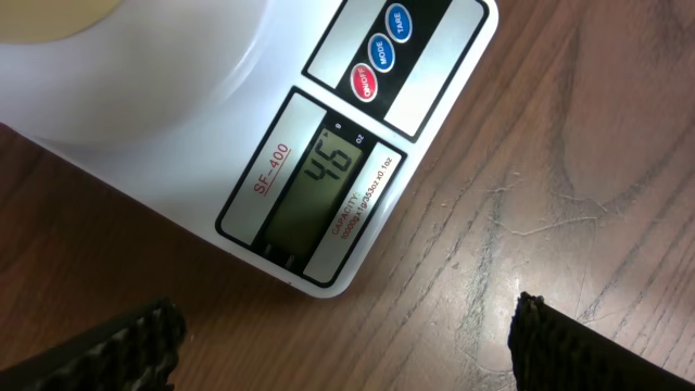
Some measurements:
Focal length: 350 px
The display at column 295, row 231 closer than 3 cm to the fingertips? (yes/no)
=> no
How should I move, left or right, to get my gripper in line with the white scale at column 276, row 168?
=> left
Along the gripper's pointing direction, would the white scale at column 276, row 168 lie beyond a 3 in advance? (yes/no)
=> no
